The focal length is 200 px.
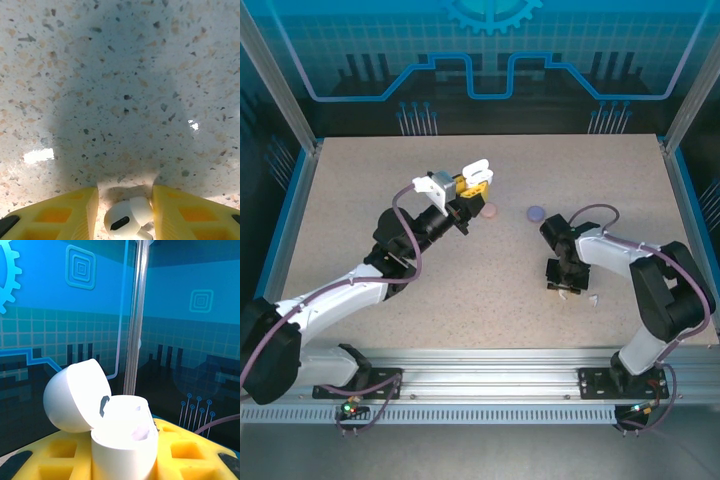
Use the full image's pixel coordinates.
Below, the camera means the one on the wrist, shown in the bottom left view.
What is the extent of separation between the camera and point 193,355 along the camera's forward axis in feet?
2.303

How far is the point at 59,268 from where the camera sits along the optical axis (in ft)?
1.821

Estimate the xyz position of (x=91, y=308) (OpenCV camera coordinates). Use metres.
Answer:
(-0.099, -0.176, 0.669)

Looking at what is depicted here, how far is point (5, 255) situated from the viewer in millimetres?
452

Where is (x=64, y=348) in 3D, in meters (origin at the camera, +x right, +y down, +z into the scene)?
(-0.176, -0.037, 0.622)

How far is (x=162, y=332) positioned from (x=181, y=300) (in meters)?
0.138

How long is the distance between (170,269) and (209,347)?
1.065 feet

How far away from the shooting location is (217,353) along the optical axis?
0.648m

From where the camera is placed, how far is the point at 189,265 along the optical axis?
67.5 centimetres

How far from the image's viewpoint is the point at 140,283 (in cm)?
78.9

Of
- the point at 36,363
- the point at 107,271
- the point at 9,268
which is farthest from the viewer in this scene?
the point at 107,271

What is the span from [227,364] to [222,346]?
0.206ft

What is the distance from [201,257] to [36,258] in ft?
1.696

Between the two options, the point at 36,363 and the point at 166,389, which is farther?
the point at 166,389

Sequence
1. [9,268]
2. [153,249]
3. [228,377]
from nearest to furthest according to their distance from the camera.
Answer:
[9,268], [228,377], [153,249]

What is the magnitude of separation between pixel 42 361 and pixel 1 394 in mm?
136

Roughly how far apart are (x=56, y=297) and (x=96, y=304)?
155mm

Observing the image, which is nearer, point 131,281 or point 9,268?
point 9,268

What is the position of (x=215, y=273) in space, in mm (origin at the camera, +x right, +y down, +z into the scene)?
(309, -282, 623)

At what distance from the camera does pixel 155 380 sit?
0.822 metres

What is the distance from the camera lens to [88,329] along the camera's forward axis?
678mm

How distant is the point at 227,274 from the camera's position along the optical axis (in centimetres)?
60.2

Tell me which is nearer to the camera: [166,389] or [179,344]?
[179,344]
